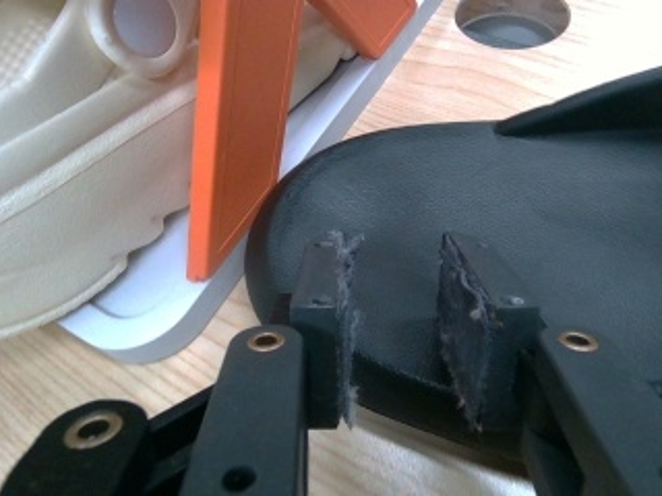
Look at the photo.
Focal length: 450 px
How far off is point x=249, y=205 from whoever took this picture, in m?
Roughly 0.136 m
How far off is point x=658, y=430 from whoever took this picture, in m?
Roughly 0.049 m
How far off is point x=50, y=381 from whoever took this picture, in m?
Roughly 0.141 m
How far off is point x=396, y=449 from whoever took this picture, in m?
Roughly 0.115 m
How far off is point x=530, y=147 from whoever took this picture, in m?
Roughly 0.134 m
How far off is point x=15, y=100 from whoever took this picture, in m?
Roughly 0.104 m
